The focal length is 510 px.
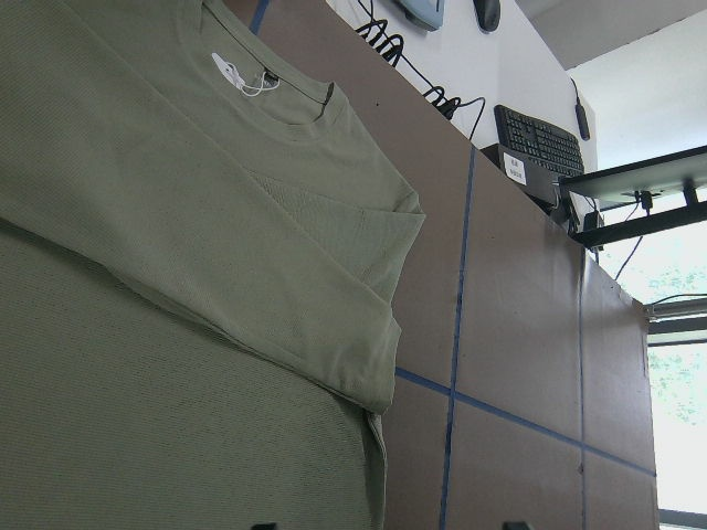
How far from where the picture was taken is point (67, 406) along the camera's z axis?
0.35 metres

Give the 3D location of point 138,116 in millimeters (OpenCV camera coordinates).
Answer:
(-178, -125, 423)

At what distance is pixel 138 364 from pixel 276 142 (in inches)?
10.22

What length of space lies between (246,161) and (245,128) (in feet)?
0.11

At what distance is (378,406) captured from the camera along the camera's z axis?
1.769 feet

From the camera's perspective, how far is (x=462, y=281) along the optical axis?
0.73 m

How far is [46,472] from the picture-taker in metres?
0.33

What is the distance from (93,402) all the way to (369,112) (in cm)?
45.8

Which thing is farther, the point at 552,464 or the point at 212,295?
the point at 552,464

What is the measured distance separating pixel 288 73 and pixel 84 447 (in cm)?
41.0

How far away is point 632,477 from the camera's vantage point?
41.45 inches

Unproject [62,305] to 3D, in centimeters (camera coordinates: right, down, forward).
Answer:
(-20.3, 2.6, 35.7)

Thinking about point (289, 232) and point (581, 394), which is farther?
point (581, 394)

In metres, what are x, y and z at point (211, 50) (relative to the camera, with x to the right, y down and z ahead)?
(-0.136, -0.208, 0.490)

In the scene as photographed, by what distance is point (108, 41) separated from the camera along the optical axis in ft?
1.37

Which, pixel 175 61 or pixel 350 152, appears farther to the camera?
pixel 350 152

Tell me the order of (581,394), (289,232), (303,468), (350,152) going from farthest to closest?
(581,394)
(350,152)
(289,232)
(303,468)

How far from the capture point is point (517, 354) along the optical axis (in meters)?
0.80

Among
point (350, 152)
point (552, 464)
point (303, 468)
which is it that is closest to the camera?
point (303, 468)

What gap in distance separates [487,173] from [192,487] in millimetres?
651

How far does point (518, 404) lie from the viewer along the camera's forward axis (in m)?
0.78

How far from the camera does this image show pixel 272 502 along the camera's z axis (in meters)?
0.45

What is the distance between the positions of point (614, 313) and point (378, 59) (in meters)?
0.82
